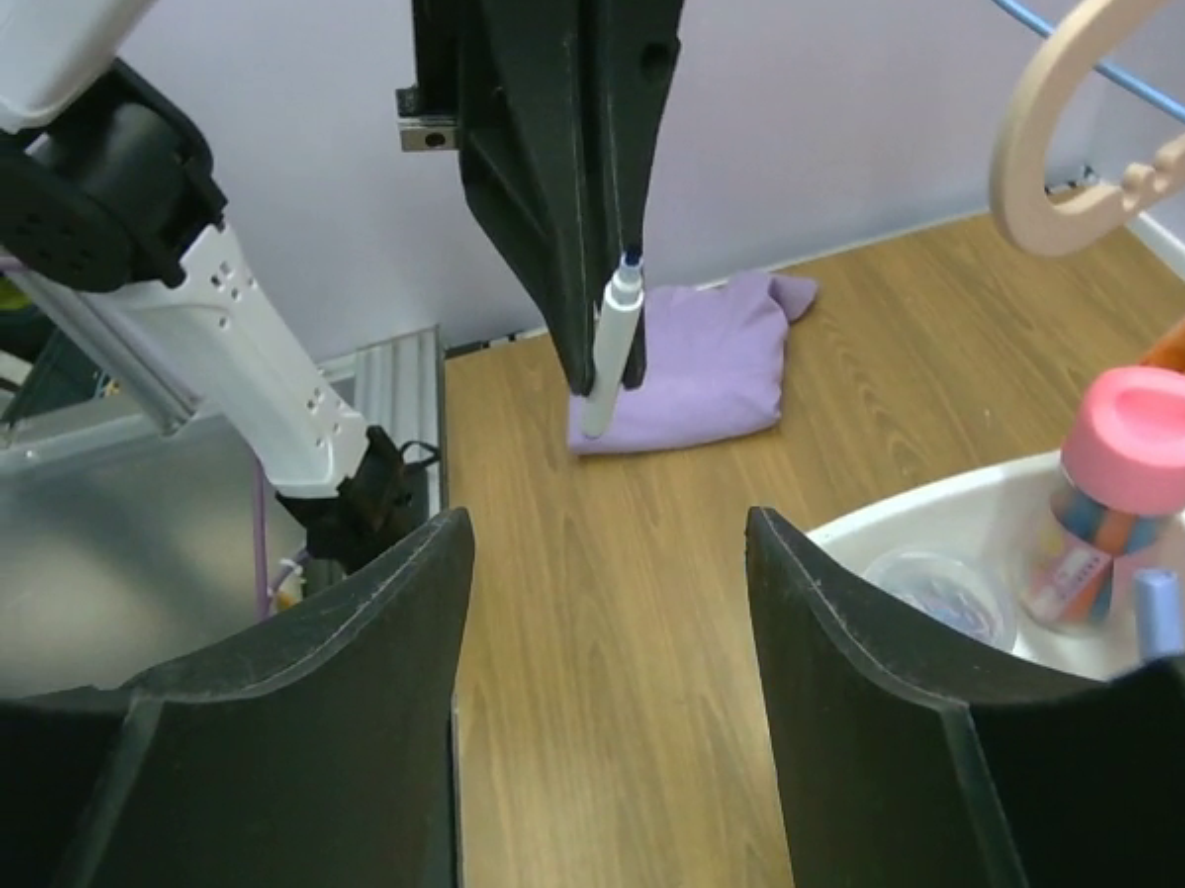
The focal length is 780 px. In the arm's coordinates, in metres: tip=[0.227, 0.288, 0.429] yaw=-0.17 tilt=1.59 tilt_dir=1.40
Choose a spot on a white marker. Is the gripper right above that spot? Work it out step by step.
White marker: pixel (622, 299)
Where the gripper would land: below the image
Error right in the image ≈ 0.004 m
Error up in the image ≈ 0.058 m
Image right, in the arm's axes = (cos(yaw), sin(yaw)) = (cos(-0.17), sin(-0.17)) = (0.986, -0.169)
Image up, in the arm's axes = (-sin(yaw), cos(yaw)) = (0.169, 0.986)
Move = error right × image right + error up × image up = 0.004 × (0.986, -0.169) + 0.058 × (0.169, 0.986) = (0.014, 0.057) m
New position = tip + move = (0.227, 0.288) + (0.014, 0.057) = (0.241, 0.345) m
Length of the move = √(0.014² + 0.057²) = 0.059 m
Lined up (within 0.02 m)? 0.059 ≥ 0.02, so no
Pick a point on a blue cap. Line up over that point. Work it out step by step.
Blue cap: pixel (1158, 596)
Where the gripper would land: below the image
Error right in the image ≈ 0.150 m
Error up in the image ≈ 0.033 m
Image right, in the arm's axes = (cos(yaw), sin(yaw)) = (cos(-0.17), sin(-0.17)) = (0.986, -0.169)
Image up, in the arm's axes = (-sin(yaw), cos(yaw)) = (0.169, 0.986)
Move = error right × image right + error up × image up = 0.150 × (0.986, -0.169) + 0.033 × (0.169, 0.986) = (0.153, 0.007) m
New position = tip + move = (0.227, 0.288) + (0.153, 0.007) = (0.380, 0.295) m
Length of the move = √(0.153² + 0.007²) = 0.153 m
Lined up already (within 0.02 m)? 0.153 ≥ 0.02, so no
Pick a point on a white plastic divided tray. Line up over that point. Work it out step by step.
White plastic divided tray: pixel (974, 513)
Where the gripper would land: below the image
Error right in the image ≈ 0.121 m
Error up in the image ≈ 0.101 m
Image right, in the arm's axes = (cos(yaw), sin(yaw)) = (cos(-0.17), sin(-0.17)) = (0.986, -0.169)
Image up, in the arm's axes = (-sin(yaw), cos(yaw)) = (0.169, 0.986)
Move = error right × image right + error up × image up = 0.121 × (0.986, -0.169) + 0.101 × (0.169, 0.986) = (0.136, 0.079) m
New position = tip + move = (0.227, 0.288) + (0.136, 0.079) = (0.363, 0.367) m
Length of the move = √(0.136² + 0.079²) = 0.157 m
Lined up already (within 0.02 m)? 0.157 ≥ 0.02, so no
